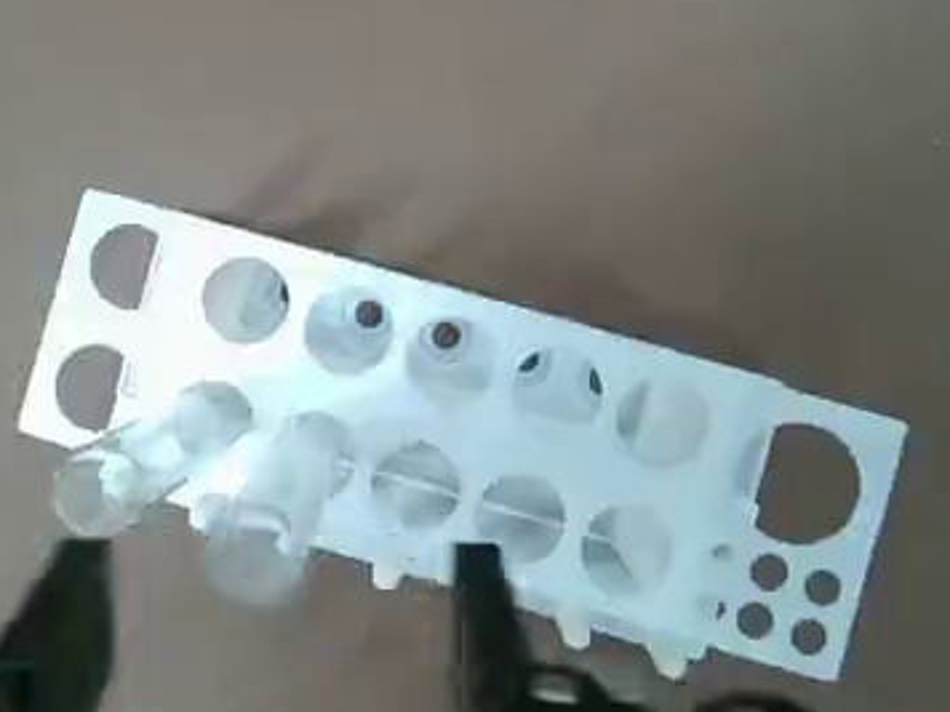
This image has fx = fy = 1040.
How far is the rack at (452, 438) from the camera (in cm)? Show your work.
Physical size ≈ 22.1 cm
Opposite edges: (47, 330), (867, 569)
Size in pixels = √((867 − 47)² + (569 − 330)²) = 854 px
Distance = focal length × physical size ÷ size in pixels = 1040 × 22.1 ÷ 854 = 26.9 cm
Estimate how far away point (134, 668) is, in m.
0.373
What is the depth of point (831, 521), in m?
0.353
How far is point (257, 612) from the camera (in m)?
0.369
